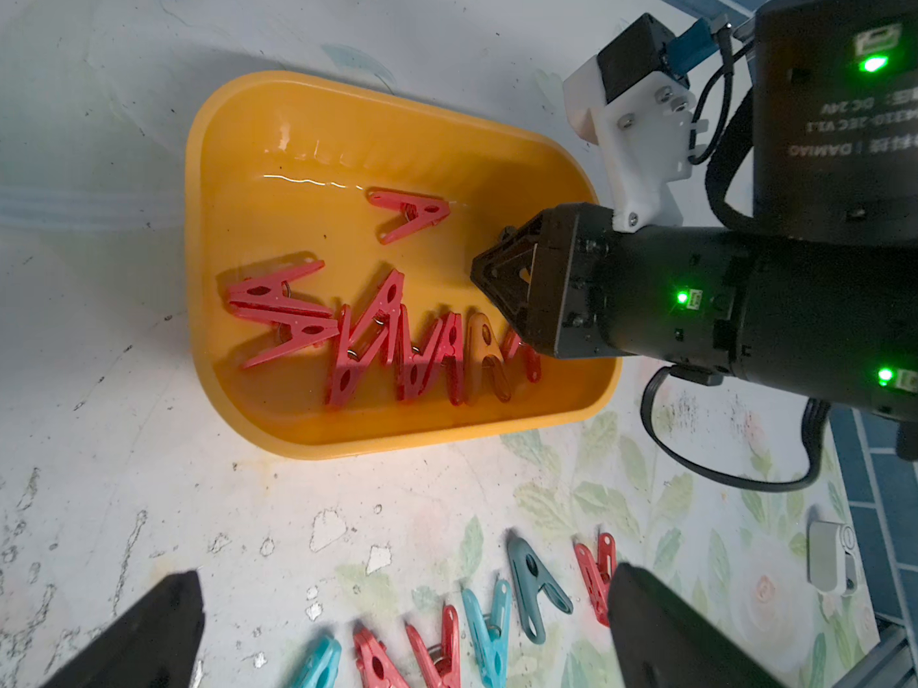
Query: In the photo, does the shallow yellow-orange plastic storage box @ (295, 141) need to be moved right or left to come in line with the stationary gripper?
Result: Right
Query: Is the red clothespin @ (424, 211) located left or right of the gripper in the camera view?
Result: Right
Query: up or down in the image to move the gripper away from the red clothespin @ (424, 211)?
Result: Down
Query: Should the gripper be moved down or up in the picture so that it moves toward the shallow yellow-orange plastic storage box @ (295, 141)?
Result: Up
